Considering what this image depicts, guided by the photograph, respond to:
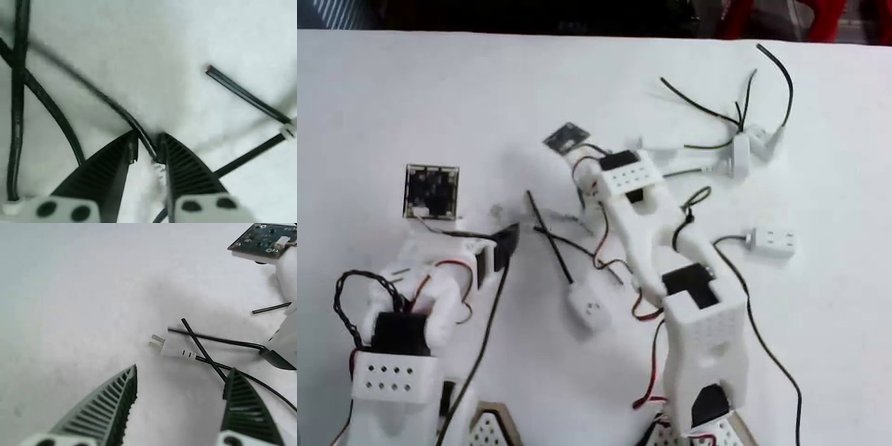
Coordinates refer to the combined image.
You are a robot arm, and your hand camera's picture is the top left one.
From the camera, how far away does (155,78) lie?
116 mm

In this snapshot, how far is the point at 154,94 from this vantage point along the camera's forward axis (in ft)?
0.392

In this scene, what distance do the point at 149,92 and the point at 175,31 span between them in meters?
0.035

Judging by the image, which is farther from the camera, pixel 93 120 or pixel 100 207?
pixel 93 120

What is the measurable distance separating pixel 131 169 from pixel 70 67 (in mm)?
74

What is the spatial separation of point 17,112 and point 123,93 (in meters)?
0.062

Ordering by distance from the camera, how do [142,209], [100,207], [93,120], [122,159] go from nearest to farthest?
[100,207] < [122,159] < [93,120] < [142,209]

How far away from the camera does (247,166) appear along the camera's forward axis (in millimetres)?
141

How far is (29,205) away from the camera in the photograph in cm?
7.3

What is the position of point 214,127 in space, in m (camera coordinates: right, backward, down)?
(0.038, -0.128, 0.010)

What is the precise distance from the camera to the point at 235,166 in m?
0.130

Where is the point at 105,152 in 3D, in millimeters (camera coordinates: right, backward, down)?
(-22, -100, 20)

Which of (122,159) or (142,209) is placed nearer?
(122,159)

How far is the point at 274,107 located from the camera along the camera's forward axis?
0.404 ft

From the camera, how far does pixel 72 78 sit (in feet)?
0.376

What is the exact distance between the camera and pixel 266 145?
12.7cm
